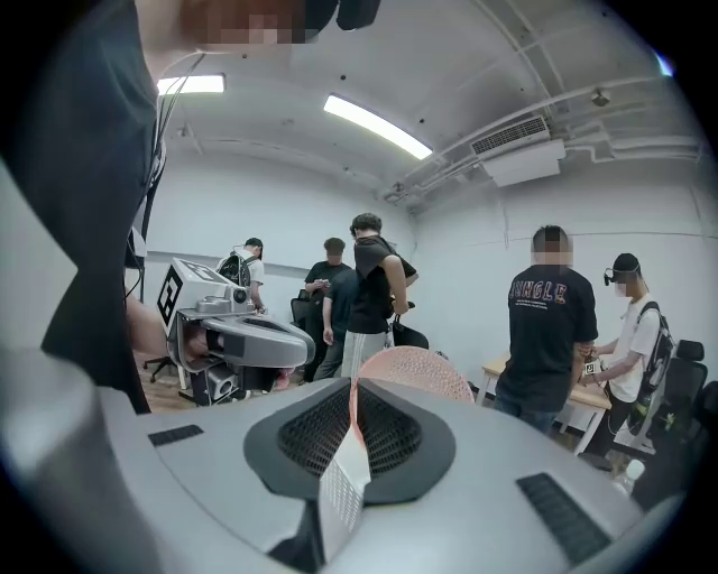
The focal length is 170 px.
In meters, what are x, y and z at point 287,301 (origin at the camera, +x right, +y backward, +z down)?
(-1.063, -2.485, 0.117)

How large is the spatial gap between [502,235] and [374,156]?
7.398ft

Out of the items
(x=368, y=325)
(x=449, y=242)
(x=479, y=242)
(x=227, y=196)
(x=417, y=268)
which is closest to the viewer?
(x=368, y=325)

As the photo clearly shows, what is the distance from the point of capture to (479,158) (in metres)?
1.443

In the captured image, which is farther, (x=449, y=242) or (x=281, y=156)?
(x=449, y=242)

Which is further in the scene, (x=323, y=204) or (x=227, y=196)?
(x=323, y=204)

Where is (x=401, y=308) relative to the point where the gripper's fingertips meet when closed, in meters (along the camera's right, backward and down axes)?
(0.265, -0.870, 0.038)

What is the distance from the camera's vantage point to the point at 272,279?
2350 millimetres

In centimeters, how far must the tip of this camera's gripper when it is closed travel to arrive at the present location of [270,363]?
6.6

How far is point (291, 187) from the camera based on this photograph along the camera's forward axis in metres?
2.270

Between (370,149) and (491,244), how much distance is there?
2291 mm

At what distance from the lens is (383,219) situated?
3088 mm

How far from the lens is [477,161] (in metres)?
1.693

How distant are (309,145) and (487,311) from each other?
346.0cm

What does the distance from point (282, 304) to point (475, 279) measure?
296.8 cm

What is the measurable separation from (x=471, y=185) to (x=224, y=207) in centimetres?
379.6

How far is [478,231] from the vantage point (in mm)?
2247

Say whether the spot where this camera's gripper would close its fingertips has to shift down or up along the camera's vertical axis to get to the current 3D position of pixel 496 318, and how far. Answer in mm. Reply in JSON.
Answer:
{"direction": "down", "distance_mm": 299}

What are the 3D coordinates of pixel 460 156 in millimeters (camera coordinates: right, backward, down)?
(1531, -1873, -2035)

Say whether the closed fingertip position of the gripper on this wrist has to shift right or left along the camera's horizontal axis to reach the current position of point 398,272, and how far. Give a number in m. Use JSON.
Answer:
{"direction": "right", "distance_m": 0.219}

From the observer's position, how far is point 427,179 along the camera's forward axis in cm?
232.6

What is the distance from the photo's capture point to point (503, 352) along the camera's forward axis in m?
1.781

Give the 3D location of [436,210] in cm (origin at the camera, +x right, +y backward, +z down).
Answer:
(158.1, -298.2, -165.3)

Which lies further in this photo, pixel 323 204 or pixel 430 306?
pixel 430 306

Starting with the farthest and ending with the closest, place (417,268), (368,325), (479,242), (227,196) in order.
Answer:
(417,268) → (479,242) → (227,196) → (368,325)

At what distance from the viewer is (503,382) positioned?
2.116 feet

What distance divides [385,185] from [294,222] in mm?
1622
